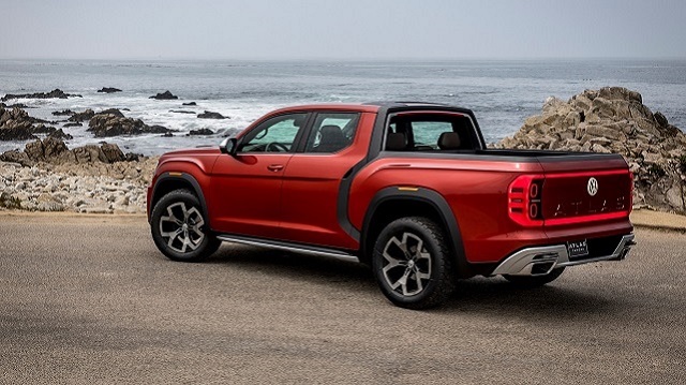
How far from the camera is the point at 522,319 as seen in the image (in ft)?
28.0

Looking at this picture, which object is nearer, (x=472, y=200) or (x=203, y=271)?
(x=472, y=200)

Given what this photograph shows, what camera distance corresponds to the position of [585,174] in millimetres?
8438

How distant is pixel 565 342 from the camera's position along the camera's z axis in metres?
7.68

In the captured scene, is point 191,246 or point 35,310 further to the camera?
point 191,246

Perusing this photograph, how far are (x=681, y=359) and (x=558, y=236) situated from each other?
142 centimetres

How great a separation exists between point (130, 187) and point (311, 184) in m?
20.1

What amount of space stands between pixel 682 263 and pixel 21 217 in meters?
8.88

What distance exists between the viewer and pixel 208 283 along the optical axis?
987 cm

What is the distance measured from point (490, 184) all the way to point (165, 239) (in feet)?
13.7

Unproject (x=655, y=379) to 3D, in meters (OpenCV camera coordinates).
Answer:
(1.96, 1.17, 6.68)

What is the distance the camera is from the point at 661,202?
2177 cm

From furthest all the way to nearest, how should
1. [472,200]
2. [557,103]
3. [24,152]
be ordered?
[24,152] → [557,103] → [472,200]

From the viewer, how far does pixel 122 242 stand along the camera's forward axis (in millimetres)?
12484

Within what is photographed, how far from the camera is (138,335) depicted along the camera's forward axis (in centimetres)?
769

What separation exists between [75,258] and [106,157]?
98.3 feet

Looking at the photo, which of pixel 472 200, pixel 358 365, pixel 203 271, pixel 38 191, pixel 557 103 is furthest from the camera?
pixel 557 103

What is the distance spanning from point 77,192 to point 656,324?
2003cm

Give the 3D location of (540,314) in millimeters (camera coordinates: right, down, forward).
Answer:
(1620, 1001, 8734)

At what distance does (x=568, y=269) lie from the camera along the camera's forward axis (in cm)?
1095

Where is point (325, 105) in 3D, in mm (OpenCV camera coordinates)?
(-162, -796, 9773)

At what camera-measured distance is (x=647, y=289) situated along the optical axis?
9938mm

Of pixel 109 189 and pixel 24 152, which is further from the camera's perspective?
pixel 24 152
